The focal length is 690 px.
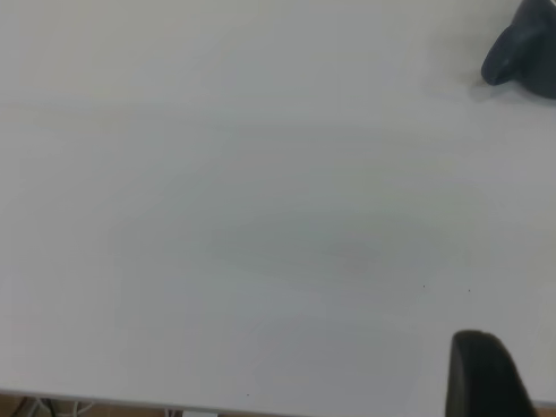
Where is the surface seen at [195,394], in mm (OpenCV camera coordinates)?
(-53, 120, 450)

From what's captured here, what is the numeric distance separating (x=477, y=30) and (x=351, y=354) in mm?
305

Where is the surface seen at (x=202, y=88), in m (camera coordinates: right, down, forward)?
(-0.060, -0.096, 0.563)

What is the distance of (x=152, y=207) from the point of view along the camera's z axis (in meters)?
0.513

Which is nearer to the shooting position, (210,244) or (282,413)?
(282,413)

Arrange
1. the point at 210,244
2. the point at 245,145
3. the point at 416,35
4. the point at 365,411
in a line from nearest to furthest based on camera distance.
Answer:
the point at 365,411, the point at 210,244, the point at 245,145, the point at 416,35

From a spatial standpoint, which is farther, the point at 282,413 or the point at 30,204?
the point at 30,204

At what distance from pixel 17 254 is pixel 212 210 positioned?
13.7 cm

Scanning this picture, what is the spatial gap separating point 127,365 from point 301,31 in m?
0.307

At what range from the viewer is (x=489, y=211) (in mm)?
508

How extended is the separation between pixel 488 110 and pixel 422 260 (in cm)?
14.5

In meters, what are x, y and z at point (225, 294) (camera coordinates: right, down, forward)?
(-0.036, 0.059, 0.481)

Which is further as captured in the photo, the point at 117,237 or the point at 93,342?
the point at 117,237

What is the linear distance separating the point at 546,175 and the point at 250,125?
230 mm

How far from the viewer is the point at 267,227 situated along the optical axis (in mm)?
504

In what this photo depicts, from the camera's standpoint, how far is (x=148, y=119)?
0.549 m

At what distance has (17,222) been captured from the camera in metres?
0.509

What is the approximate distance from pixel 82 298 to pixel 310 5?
31.1cm

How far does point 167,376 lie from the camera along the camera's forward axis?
45.6cm

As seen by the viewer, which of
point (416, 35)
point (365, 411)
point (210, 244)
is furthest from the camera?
point (416, 35)

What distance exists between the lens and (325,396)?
44.7 cm

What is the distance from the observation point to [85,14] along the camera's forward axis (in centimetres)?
59.9

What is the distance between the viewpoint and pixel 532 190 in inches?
20.28
